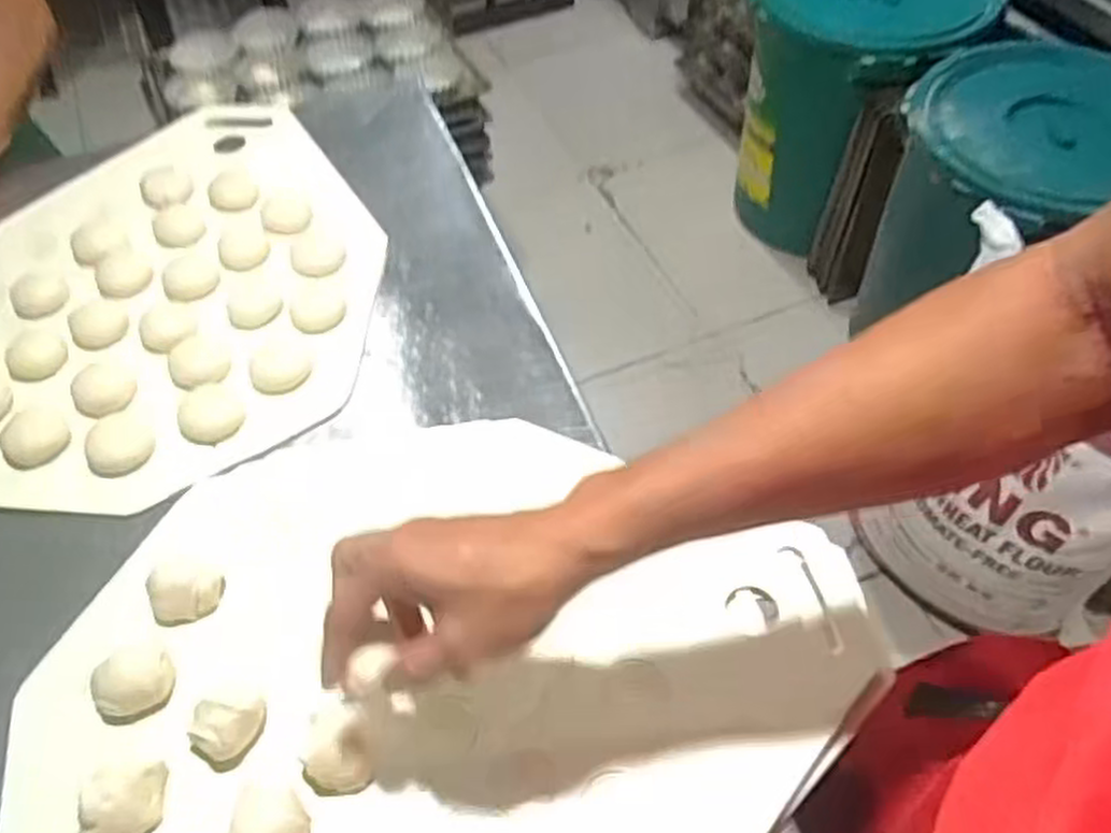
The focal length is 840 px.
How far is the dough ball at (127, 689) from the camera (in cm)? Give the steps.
Endpoints: (90, 683), (175, 683)
Real size ~ 5.4 cm
Apparent size = 175 - 90 = 85 px
Distance from the camera = focal length * real size / apparent size = 840 * 5.4 / 85 = 53.4 cm
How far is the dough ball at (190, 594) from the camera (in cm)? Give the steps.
Endpoints: (146, 587), (225, 587)
Real size ~ 5.4 cm
Apparent size = 225 - 146 = 79 px
Distance from the camera = focal length * real size / apparent size = 840 * 5.4 / 79 = 57.4 cm
